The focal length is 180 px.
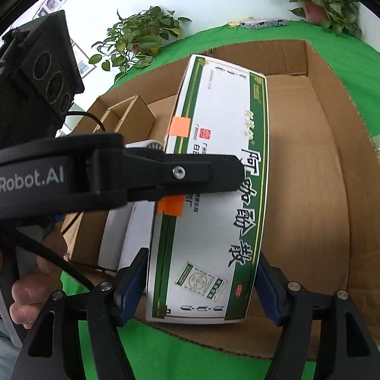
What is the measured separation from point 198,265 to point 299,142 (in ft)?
0.55

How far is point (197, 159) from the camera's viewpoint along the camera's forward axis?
0.08 metres

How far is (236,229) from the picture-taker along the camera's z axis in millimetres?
96

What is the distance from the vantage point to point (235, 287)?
0.296ft

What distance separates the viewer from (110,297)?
0.07 metres

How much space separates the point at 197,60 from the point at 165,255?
13.5 cm

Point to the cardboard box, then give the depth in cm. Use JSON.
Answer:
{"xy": [353, 181], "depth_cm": 10.9}

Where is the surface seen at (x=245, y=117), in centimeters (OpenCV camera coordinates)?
(3.5, -4.8, 10.7)

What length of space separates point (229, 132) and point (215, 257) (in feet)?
0.24

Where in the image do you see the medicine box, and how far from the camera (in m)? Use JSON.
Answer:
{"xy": [212, 229], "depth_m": 0.094}

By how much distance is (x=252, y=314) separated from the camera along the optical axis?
0.367 feet

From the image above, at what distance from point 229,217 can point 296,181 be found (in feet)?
0.33

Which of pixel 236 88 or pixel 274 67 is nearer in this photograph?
pixel 236 88

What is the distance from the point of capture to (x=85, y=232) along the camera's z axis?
19.2 centimetres

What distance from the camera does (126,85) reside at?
312 millimetres

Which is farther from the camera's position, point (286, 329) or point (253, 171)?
point (253, 171)

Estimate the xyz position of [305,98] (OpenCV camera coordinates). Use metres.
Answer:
(0.156, -0.131, 0.186)

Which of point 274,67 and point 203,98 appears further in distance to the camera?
point 274,67

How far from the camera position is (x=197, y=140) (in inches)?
3.93
